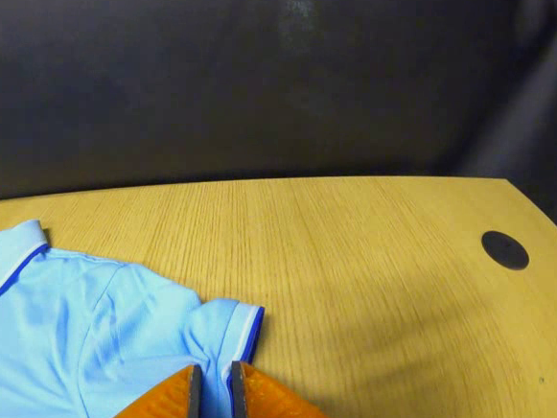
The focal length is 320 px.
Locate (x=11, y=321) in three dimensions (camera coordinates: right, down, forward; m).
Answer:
(-0.183, 0.088, 0.140)

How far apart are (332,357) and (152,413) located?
4.24 inches

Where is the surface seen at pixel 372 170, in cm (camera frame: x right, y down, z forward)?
(11.2, -5.2, 34.9)

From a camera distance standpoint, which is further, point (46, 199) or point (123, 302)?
point (46, 199)

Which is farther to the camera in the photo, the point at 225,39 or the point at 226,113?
the point at 226,113

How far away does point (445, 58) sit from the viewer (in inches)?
10.25

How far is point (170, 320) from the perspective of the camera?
0.163 meters

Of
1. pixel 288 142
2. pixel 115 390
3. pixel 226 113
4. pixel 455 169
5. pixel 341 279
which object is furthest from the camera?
pixel 455 169

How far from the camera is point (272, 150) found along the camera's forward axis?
0.311m

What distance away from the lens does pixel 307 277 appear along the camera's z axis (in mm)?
210

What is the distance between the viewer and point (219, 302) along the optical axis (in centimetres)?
16.2

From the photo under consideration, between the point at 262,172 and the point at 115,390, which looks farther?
the point at 262,172

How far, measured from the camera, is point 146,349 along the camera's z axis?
0.147m

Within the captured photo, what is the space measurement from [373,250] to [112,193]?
0.902 feet

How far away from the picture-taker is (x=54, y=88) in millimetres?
215

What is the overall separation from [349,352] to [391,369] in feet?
0.096

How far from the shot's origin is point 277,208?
0.285m

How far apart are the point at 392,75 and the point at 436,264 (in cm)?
20.6

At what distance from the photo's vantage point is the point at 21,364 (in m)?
0.115

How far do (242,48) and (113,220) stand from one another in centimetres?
21.8

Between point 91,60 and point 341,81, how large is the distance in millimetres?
234

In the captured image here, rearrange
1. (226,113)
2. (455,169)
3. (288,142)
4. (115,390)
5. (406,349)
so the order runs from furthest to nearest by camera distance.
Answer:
(455,169), (288,142), (226,113), (406,349), (115,390)

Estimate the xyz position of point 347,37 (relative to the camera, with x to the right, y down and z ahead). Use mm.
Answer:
(73, -180, 241)
